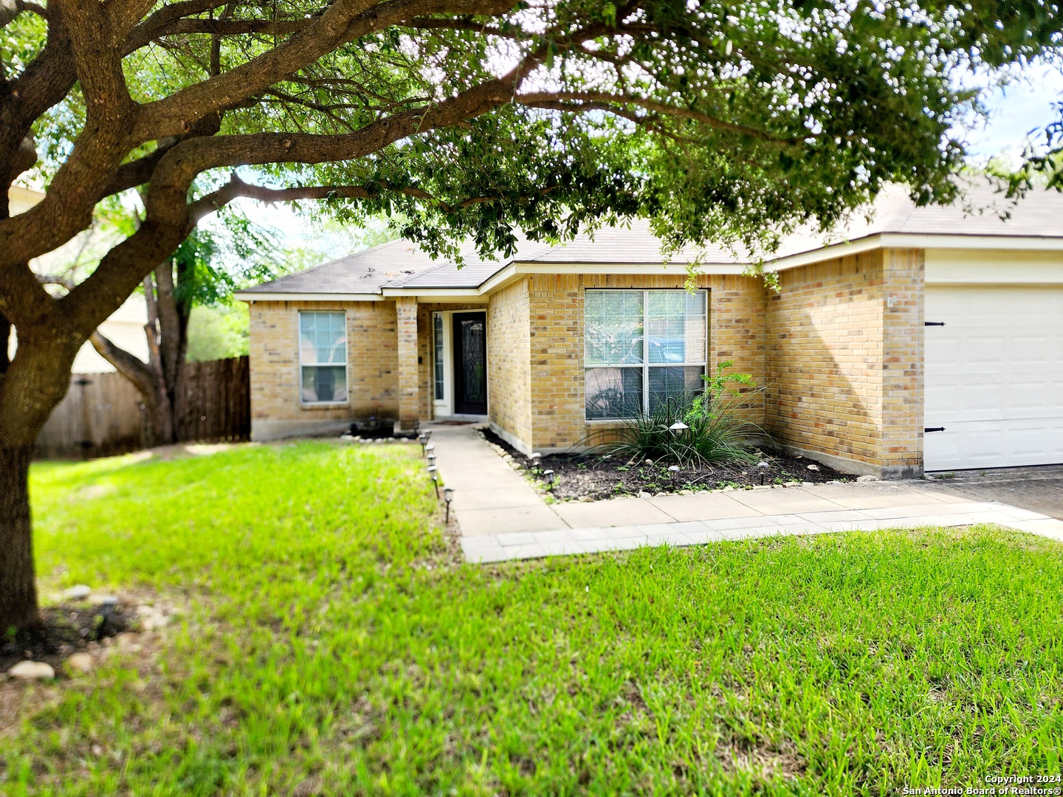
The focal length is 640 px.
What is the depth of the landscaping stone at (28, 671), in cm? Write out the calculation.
Edge pixels: (7, 670), (54, 670)
True size ≈ 22.4 cm
Apparent size = 54 - 7 = 47 px
Depth = focal length · true size / apparent size = 640 · 22.4 / 47 = 305.0 cm
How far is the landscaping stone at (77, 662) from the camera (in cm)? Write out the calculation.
Edge pixels: (64, 661), (94, 661)
True size ≈ 14.2 cm
Apparent size = 94 - 64 = 30 px
Depth = focal length · true size / apparent size = 640 · 14.2 / 30 = 302.9 cm
